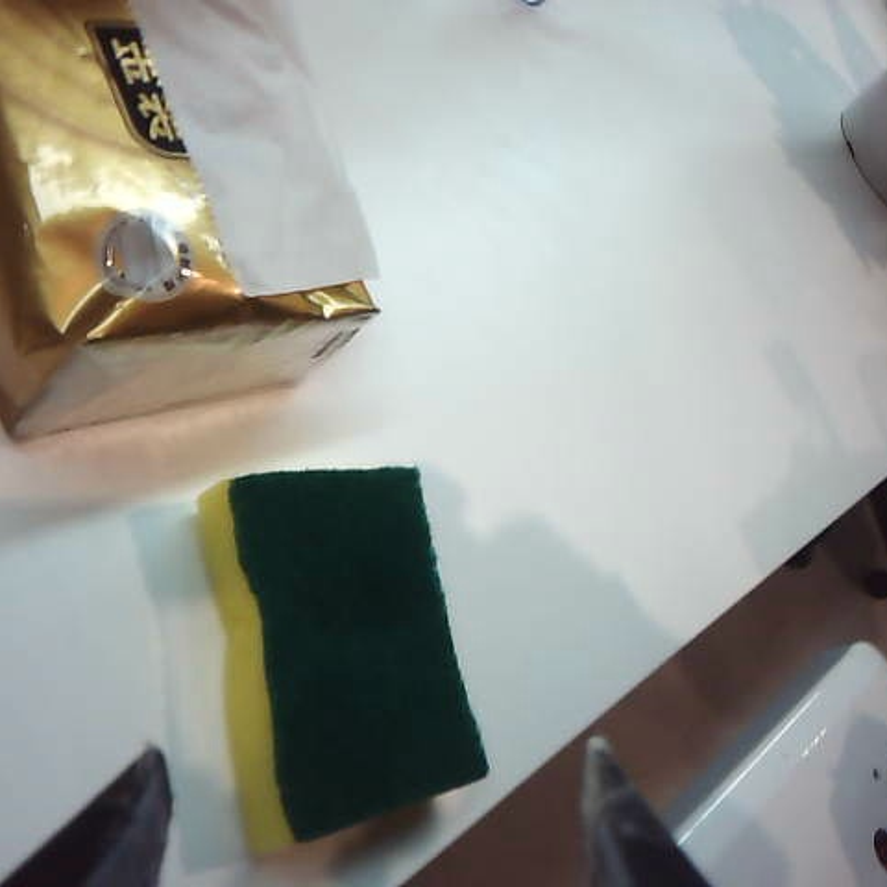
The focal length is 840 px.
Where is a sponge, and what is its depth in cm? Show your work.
Pixel: (353, 729)
Opposite edges: (289, 473), (370, 815)
Size in the image = sqrt((370 - 289)**2 + (815 - 473)**2) = 351 px
Physical size ~ 9.9 cm
Depth = focal length * physical size / size in the image = 840 * 9.9 / 351 = 23.7 cm
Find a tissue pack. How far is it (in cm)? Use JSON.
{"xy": [106, 305], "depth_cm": 20.1}
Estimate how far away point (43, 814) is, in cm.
20.9
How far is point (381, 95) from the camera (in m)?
0.383
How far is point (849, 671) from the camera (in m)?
0.482
